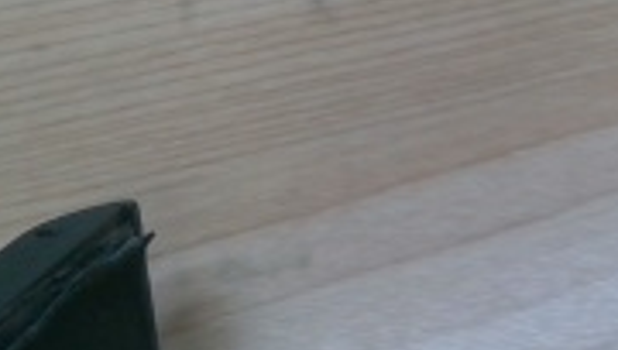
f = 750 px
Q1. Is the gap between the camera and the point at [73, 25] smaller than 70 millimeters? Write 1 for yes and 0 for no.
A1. 0

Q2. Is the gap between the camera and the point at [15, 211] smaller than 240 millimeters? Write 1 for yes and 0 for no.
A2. 1

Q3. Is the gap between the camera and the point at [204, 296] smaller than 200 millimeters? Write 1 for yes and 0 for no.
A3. 1

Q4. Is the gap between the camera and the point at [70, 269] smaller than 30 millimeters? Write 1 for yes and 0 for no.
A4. 0

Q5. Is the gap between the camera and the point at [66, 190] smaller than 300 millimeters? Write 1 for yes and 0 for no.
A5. 1

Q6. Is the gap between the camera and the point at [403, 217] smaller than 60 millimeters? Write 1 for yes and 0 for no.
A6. 0

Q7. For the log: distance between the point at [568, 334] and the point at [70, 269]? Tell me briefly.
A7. As the crow flies, the point at [568, 334] to the point at [70, 269] is 61 millimeters.

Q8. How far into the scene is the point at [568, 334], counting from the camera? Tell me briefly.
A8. From the lens, the point at [568, 334] is about 95 millimeters away.

